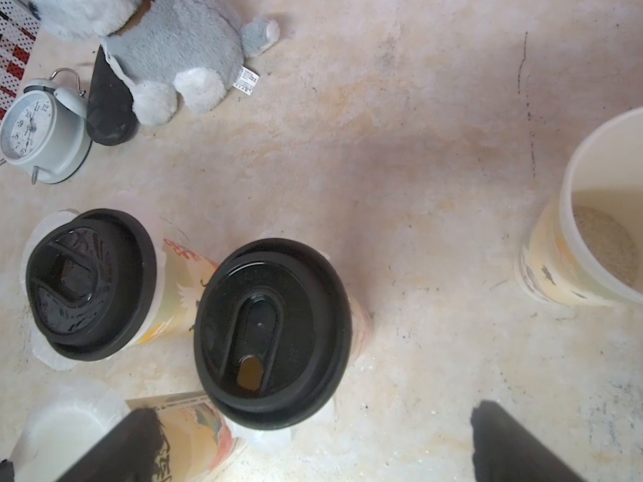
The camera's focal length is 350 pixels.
1. If the cup swapped spots with whatever lies at the centre of the frame, would the cup head right or left?
right
2. If the wrist camera rolled 180 degrees about its lens axis, on which side of the plush dog would the black lid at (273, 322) appear, left or right?
left
3. If a spotlight sweeping sideways lit the black lid first and then the plush dog, which way was it moving, left or right?
left
4. Suppose a leash fixed at the camera lets a toy go as far as the cup at most. Could the toy get to the black lid?
yes
5. When rendering a z-buffer whose values increase with distance from the camera, which has the smaller value, the black lid or the cup?
the black lid
6. Which of the plush dog or the cup leaves more empty space between itself and the top of the image?
the cup
